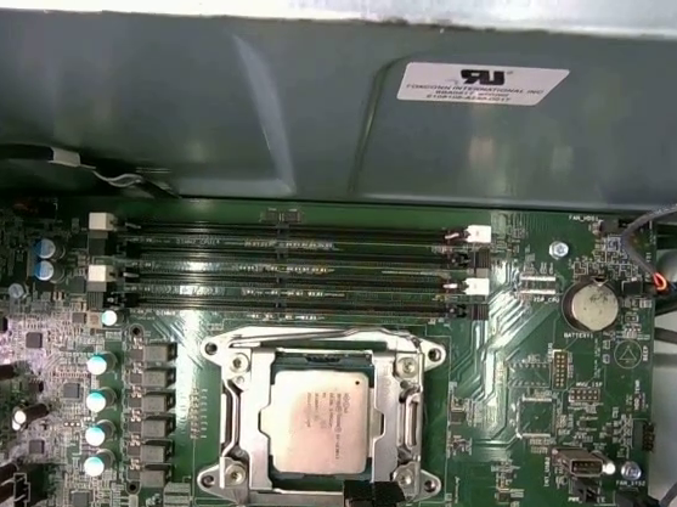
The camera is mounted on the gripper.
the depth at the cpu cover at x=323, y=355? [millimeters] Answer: 201 millimeters
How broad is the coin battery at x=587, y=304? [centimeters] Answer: 2.3 centimeters
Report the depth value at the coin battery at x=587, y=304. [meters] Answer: 0.200 meters
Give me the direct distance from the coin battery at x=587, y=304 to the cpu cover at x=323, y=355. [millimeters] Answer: 112 millimeters
